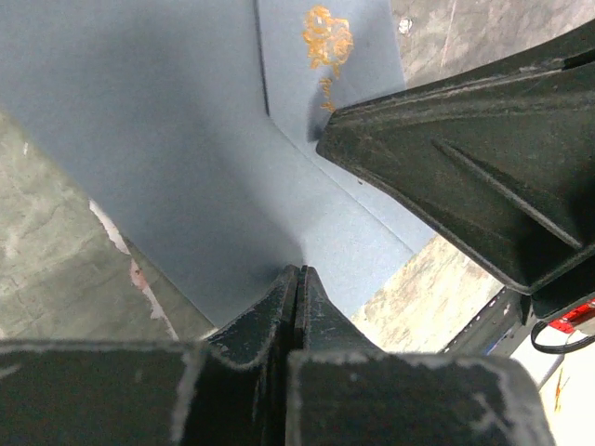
Measured from the camera, the spot at (360,235) is 6.7 inches away.
The distance from the camera to the spot at (488,282) is 11.5 inches.
The segment joining the spot at (488,282) and the spot at (360,235) has a length of 6.8 inches.
